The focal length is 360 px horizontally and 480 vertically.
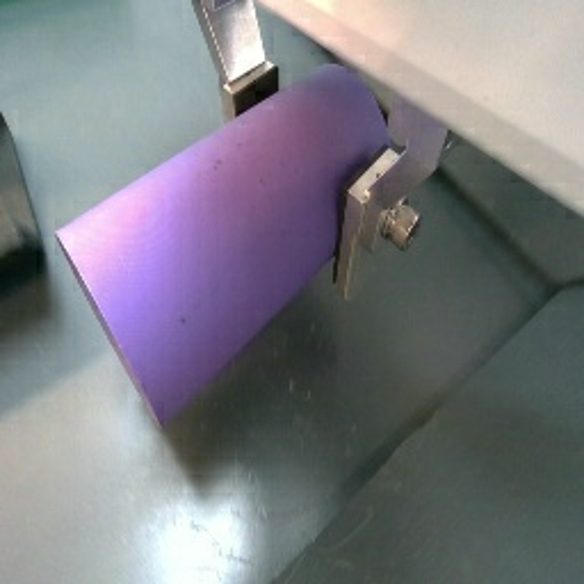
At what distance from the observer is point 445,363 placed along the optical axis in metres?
0.16

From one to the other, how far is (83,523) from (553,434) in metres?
0.16

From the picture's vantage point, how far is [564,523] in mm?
91

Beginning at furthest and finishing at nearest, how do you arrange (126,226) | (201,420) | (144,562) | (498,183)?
(498,183) > (201,420) > (144,562) > (126,226)

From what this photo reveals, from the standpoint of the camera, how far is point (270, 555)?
0.12 meters

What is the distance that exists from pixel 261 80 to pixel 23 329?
0.417 feet

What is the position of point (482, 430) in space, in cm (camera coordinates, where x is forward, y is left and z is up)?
(12.3, -6.9, -3.6)

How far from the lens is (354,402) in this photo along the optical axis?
0.488 ft

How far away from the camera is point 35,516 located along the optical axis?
0.398 feet

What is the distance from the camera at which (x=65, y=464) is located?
5.09 inches

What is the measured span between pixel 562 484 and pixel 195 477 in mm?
116

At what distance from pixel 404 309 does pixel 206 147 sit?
0.11 meters

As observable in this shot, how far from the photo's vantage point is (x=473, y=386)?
0.14 m

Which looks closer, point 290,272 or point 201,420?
point 290,272

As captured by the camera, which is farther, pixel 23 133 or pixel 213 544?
pixel 23 133

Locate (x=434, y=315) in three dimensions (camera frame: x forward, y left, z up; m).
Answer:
(0.171, -0.072, -0.009)

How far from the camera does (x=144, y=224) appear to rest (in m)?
0.10

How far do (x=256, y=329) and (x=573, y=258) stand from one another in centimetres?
15.7

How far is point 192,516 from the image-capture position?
0.12 metres

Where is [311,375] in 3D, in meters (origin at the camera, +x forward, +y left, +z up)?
(0.153, -0.011, -0.027)

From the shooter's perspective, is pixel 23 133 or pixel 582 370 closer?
pixel 582 370

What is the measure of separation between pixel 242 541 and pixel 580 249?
0.18 metres

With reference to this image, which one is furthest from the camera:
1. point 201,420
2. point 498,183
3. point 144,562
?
point 498,183
